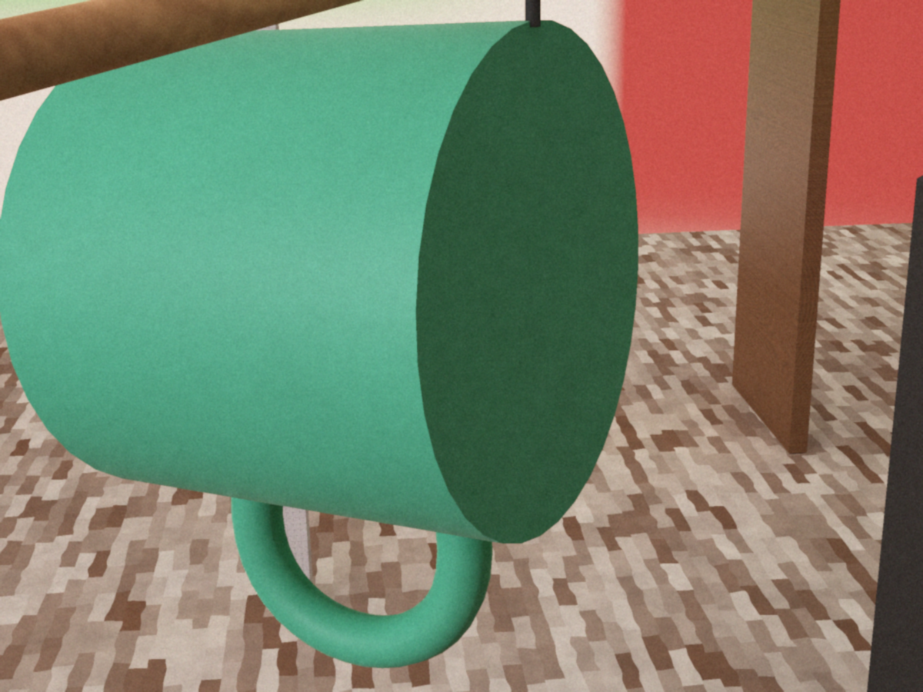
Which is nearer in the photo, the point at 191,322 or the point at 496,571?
the point at 191,322

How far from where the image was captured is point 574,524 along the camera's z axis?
230.2 centimetres

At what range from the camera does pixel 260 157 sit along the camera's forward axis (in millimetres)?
190

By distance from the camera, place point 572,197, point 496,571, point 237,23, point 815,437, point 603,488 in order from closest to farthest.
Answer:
point 237,23
point 572,197
point 496,571
point 603,488
point 815,437

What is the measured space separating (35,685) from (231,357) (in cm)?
182.4

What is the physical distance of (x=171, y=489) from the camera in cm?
246.9

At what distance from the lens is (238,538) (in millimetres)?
254

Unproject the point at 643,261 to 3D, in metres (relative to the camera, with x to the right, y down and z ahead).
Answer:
(0.549, -0.254, 3.943)

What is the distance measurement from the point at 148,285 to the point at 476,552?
75mm

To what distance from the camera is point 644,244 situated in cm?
414.3

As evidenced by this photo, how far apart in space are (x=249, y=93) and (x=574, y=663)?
5.803 feet

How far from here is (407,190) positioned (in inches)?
6.96

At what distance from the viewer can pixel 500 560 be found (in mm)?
2184

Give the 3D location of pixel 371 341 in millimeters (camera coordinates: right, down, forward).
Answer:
(-12, -1, 179)

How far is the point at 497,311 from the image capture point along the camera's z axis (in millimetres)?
196

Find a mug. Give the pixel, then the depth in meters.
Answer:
(335, 291), 0.180 meters

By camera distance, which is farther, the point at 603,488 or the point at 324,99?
the point at 603,488
